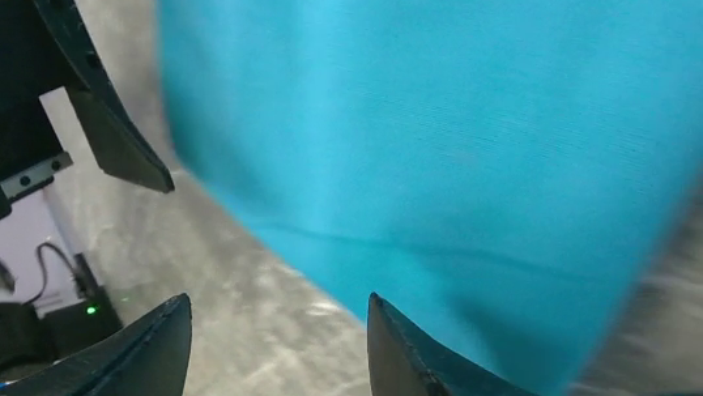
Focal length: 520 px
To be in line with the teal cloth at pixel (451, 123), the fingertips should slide 1.9 inches to the right.
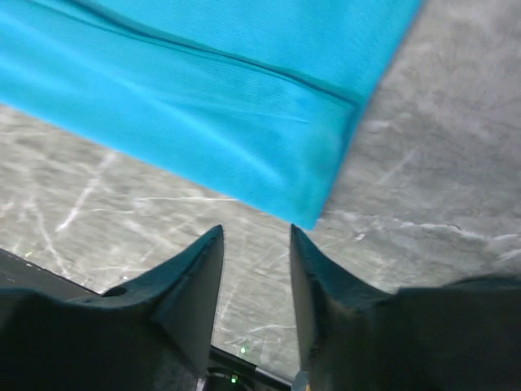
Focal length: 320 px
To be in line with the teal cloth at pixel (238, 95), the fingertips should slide 0.4 inches to the left.
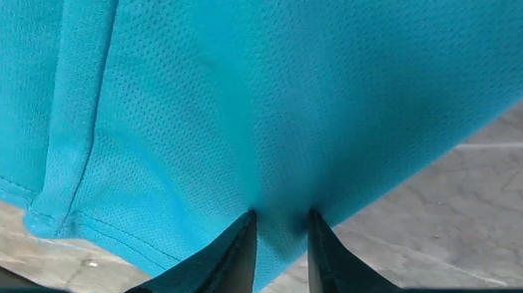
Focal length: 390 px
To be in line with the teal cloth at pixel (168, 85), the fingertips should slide 1.2 inches to the left.
